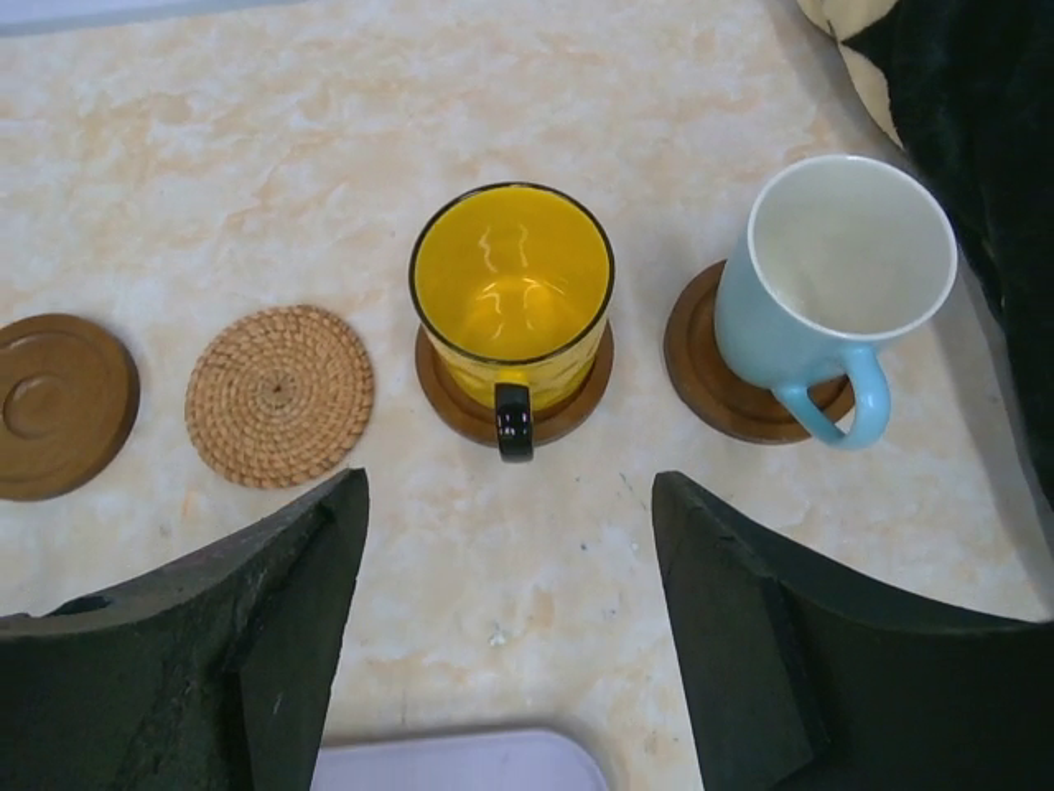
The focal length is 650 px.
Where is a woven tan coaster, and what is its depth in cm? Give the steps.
Pixel: (280, 391)
Opposite edges: (187, 428), (370, 367)
Size in pixels = √((370 − 187)² + (428 − 367)²) = 193 px
Physical size ≈ 10.8 cm
Depth = focal length × physical size / size in pixels = 650 × 10.8 / 193 = 36.4 cm
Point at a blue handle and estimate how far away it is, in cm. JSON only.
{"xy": [862, 366], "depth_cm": 24.6}
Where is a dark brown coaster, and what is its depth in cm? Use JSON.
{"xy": [730, 404], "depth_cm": 34.1}
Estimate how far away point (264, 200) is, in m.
0.40
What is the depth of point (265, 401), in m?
0.36
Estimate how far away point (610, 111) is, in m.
0.41
